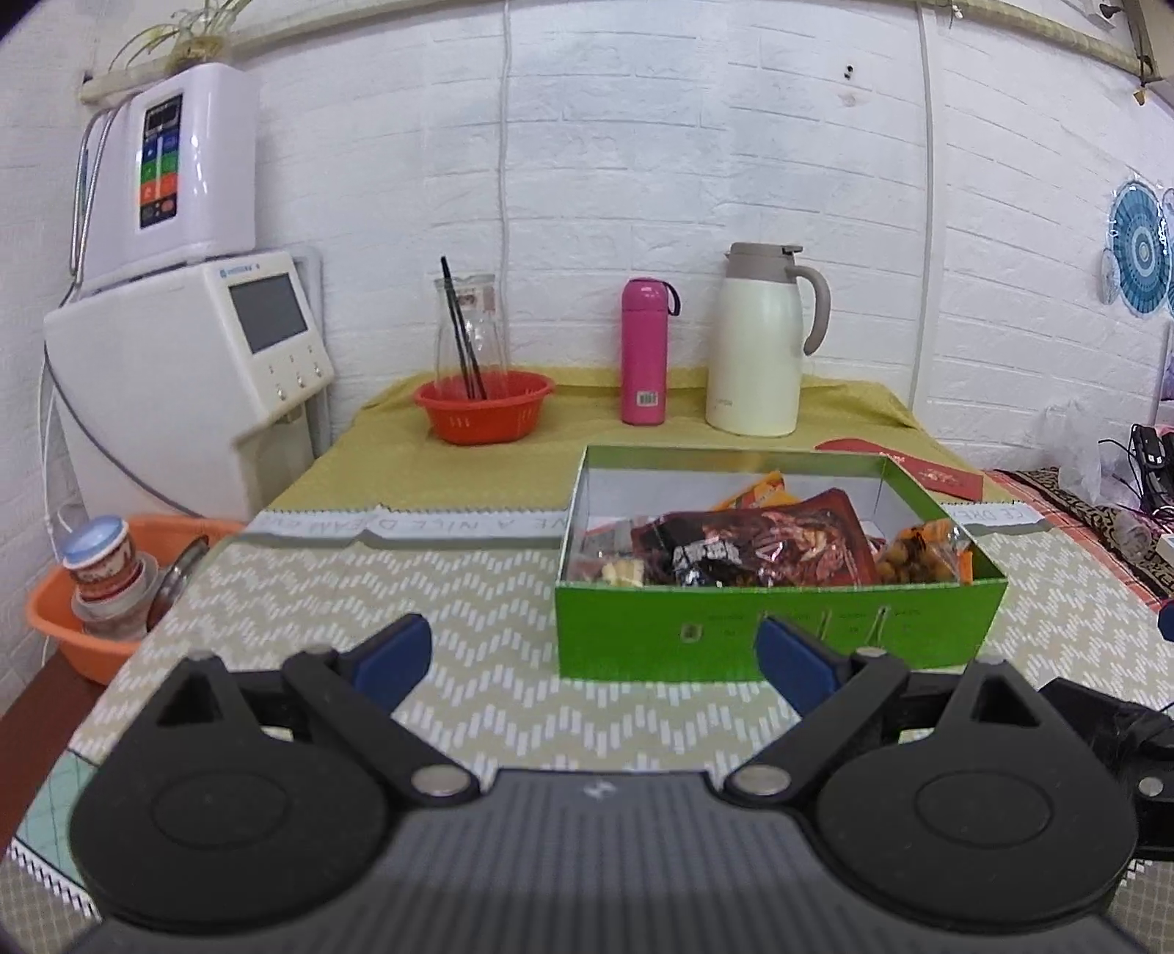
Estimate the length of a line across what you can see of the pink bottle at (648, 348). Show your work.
True span ≈ 20.2 cm
Endpoints: (645, 425), (652, 278)
Span in the image = √((652 − 645)² + (425 − 278)²) = 147 px
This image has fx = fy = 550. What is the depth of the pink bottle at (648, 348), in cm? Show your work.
Depth = focal length × true span / span in the image = 550 × 20.2 / 147 = 75.6 cm
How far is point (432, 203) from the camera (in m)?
0.689
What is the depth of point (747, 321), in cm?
67.3
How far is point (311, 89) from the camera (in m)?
0.586
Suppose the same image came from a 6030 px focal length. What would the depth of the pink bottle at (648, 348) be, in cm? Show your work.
Depth = focal length × true span / span in the image = 6030 × 20.2 / 147 = 828.6 cm
